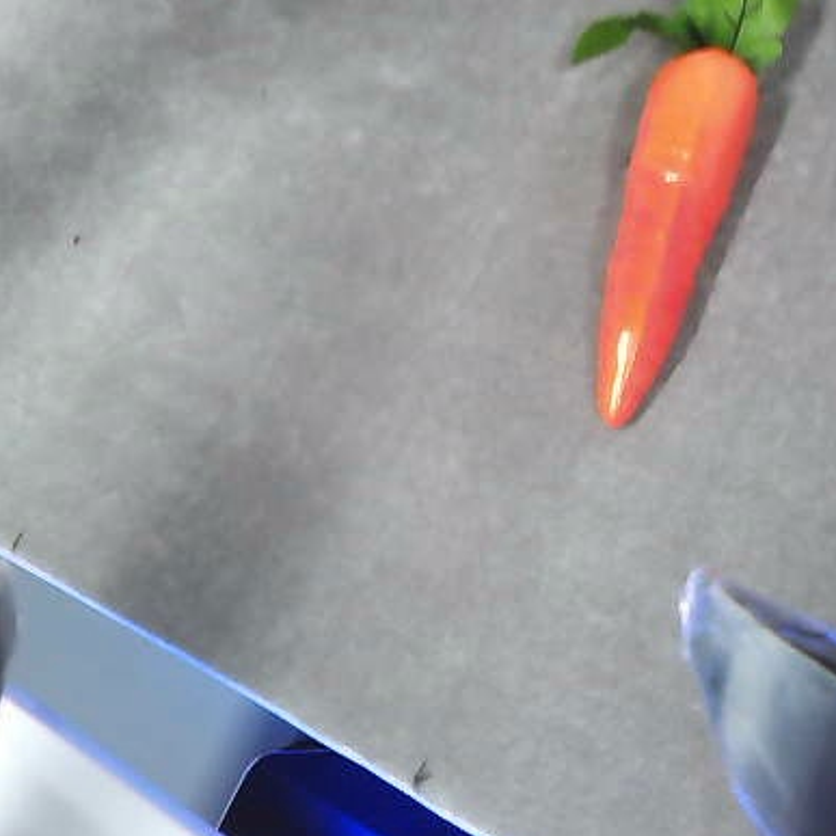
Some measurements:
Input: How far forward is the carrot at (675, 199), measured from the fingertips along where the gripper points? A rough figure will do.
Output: 24 cm forward.
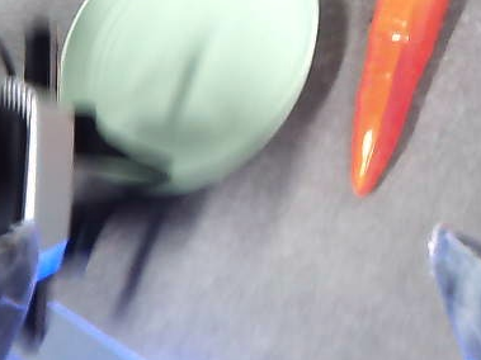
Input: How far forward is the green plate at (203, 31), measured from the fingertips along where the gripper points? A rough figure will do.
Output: 30 cm forward.
